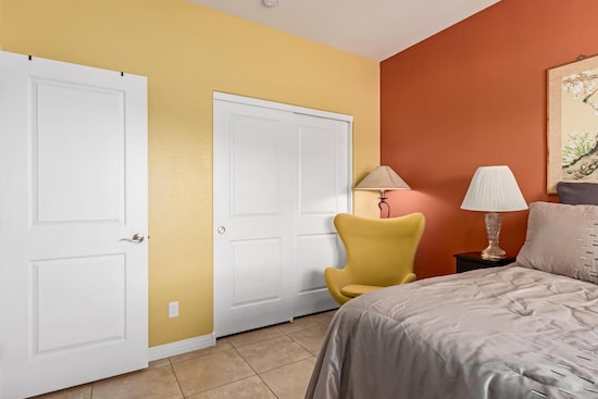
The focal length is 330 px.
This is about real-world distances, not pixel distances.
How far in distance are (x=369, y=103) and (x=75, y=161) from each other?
2.79 meters

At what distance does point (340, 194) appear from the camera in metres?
3.45

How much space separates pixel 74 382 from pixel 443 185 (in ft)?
10.3

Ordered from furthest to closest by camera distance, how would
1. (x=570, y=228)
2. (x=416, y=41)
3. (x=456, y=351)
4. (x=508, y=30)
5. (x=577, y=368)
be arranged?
(x=416, y=41) → (x=508, y=30) → (x=570, y=228) → (x=456, y=351) → (x=577, y=368)

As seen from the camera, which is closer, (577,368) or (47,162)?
(577,368)

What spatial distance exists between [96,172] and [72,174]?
124 millimetres

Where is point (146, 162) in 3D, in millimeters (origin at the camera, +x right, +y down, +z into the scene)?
(-1045, -255, 2295)

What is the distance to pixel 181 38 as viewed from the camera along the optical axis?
2588 millimetres

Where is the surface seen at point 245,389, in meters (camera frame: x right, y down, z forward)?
(-0.32, 1.16, 2.01)

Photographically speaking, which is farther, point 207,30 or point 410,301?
point 207,30

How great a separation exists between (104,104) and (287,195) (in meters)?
1.58

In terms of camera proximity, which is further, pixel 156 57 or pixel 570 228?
pixel 156 57

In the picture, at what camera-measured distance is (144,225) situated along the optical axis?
2.28m

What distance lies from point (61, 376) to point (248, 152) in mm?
1972

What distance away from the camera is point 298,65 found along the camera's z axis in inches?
124

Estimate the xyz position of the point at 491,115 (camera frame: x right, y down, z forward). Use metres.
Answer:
(1.57, -0.68, 2.58)

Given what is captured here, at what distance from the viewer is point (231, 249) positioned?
2814mm

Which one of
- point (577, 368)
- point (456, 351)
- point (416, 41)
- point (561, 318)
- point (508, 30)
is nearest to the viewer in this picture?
point (577, 368)

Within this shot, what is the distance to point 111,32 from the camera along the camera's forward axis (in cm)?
234

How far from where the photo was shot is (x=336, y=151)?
343 cm

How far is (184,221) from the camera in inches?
102

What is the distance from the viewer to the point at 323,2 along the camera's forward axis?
102 inches

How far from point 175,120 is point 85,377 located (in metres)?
1.82
